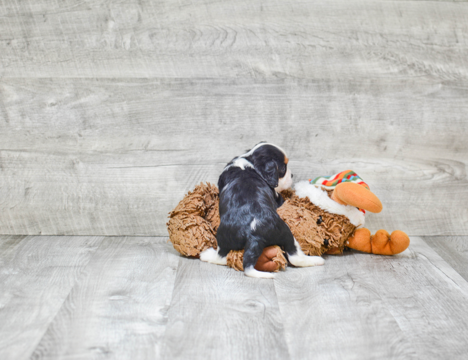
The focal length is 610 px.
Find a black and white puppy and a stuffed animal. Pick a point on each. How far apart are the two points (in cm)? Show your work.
Black and white puppy: pixel (255, 210), depth ≈ 90.6 cm
Stuffed animal: pixel (302, 212), depth ≈ 97.1 cm
Offset across the image ≈ 7.6 cm
Depth offset = 97.1 - 90.6 = 6.5 cm
Straight-line distance = √(offset across the image² + depth offset²) = √(7.6² + 6.5²) = 10.0 cm
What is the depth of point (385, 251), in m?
0.987
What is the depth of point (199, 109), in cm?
105.2
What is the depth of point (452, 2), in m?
1.047
